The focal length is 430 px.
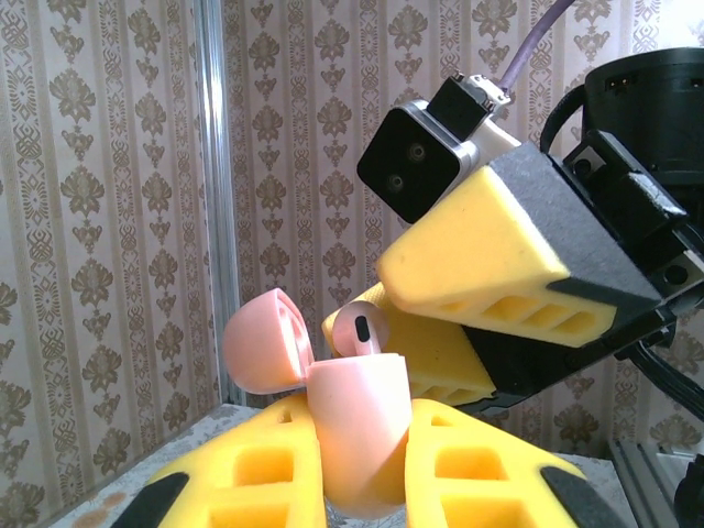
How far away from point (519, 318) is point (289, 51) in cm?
83.5

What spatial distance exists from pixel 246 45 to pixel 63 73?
0.351 m

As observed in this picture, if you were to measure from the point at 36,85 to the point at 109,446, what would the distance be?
535 millimetres

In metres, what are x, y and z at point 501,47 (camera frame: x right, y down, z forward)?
(0.235, -0.351, 0.688)

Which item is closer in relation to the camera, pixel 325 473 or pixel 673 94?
pixel 325 473

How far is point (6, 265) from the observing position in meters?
0.529

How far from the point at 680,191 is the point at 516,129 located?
55.8 cm

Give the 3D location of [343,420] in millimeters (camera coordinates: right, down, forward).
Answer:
(-2, 27, 75)

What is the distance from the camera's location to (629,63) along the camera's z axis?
0.621 ft

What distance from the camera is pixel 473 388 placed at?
5.54 inches

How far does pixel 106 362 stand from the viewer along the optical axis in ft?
2.171

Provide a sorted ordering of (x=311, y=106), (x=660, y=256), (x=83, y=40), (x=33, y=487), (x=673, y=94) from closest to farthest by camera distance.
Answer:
(x=660, y=256)
(x=673, y=94)
(x=33, y=487)
(x=83, y=40)
(x=311, y=106)

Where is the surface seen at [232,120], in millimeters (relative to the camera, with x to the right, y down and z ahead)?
(-250, -293, 866)

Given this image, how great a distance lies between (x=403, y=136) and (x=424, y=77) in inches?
24.24

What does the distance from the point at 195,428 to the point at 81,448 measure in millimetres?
192

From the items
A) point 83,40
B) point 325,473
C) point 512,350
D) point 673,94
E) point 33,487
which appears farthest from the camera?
point 83,40

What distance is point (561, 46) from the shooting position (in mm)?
665

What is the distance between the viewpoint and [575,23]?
0.655 meters

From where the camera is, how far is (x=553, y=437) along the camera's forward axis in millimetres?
728

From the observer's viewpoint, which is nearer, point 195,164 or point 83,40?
point 83,40

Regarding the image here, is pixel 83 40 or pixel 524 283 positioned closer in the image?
pixel 524 283

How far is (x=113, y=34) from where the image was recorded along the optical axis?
26.22 inches

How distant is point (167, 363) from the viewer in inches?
30.81
